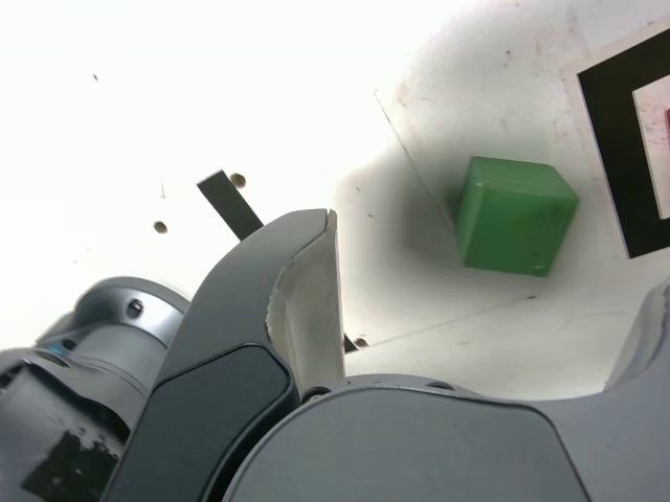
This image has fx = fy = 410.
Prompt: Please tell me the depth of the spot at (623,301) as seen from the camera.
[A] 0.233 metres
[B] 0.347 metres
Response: [A]

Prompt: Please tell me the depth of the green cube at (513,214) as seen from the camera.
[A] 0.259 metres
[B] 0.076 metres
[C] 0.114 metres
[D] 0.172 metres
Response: [D]

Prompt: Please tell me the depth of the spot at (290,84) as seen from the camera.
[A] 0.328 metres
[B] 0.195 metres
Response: [B]

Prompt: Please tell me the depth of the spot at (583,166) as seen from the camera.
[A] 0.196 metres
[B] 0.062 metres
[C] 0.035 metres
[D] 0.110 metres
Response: [A]

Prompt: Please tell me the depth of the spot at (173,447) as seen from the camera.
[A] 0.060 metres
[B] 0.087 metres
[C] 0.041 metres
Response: [A]

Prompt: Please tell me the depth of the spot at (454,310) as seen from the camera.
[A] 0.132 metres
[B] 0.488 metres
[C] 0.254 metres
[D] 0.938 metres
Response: [C]

